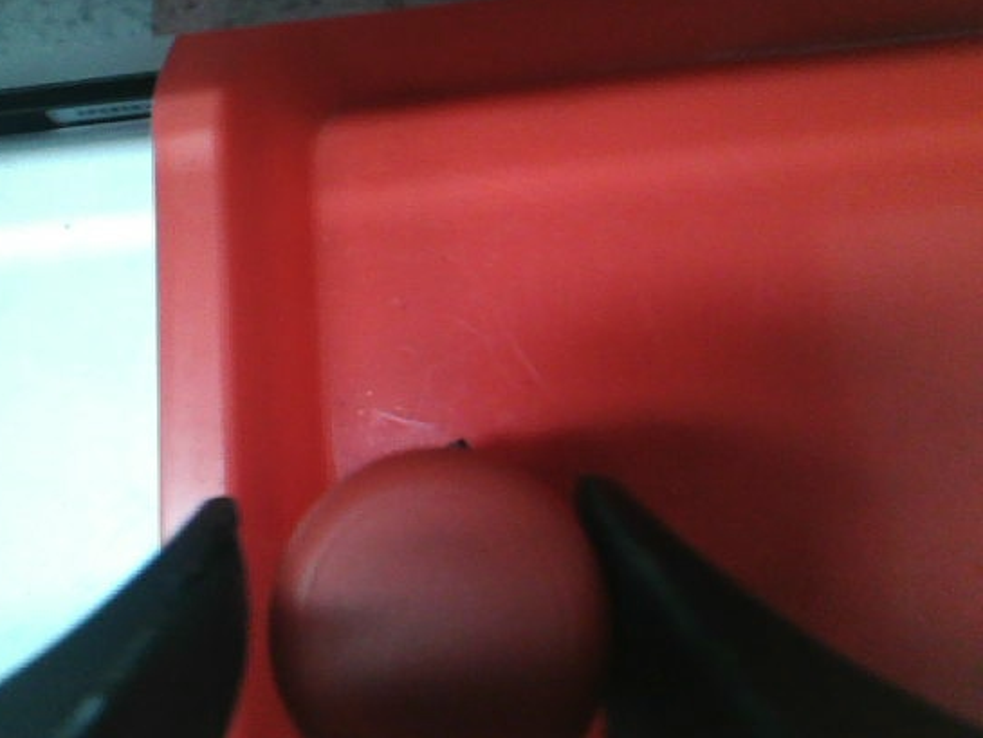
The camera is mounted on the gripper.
Input: Where's the red tray at (648,231) relative to the claw, left or right? Answer in a sentence.
Output: To grasp the red tray at (648,231), the jaws have to slide right.
Input: how much further forward from fingertips to the red tray at (648,231)
(Unit: inches) Answer in a sentence.
Output: Along the gripper's pointing direction, the red tray at (648,231) lies ahead of the fingertips by 3.2 inches.
Input: in gripper frame, up/down to the red tray at (648,231)? (Unit: inches) Answer in a sentence.
Output: In the eye-in-hand camera, the up/down gap between the gripper's aim and the red tray at (648,231) is 0.9 inches up.
